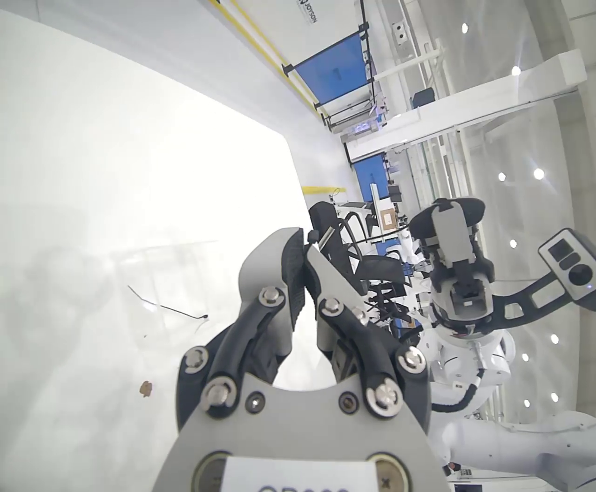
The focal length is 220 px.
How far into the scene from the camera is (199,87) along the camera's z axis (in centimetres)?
140.6

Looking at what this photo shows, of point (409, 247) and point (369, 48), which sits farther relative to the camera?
point (369, 48)

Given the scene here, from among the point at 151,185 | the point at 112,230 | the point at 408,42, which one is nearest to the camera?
the point at 112,230

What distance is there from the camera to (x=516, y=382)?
4.543 m

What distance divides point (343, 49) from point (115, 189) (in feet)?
12.365

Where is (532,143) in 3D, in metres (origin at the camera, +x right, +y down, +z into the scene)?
(3.772, -1.693, 3.329)

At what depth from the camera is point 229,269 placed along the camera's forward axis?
0.339 metres

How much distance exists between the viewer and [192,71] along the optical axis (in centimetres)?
136.5

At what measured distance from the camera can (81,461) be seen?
0.456 ft

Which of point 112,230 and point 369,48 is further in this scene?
point 369,48

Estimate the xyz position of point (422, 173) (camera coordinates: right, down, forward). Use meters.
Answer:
(2.890, -1.766, 5.338)

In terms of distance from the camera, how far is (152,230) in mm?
240

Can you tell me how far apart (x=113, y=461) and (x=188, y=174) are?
12.17 inches

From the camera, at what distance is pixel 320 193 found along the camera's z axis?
3454 millimetres

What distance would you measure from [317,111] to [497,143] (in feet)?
11.725

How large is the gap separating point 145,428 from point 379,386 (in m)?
0.238

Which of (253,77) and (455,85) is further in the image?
(455,85)

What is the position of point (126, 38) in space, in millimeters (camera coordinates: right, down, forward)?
(-846, -992, 961)

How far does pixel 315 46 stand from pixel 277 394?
3734 millimetres

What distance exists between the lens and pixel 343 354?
7.9 centimetres

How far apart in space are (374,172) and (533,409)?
6.490m

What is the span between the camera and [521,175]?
3811 mm

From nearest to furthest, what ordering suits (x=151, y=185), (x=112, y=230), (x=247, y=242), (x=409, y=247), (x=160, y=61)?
(x=112, y=230), (x=151, y=185), (x=247, y=242), (x=160, y=61), (x=409, y=247)
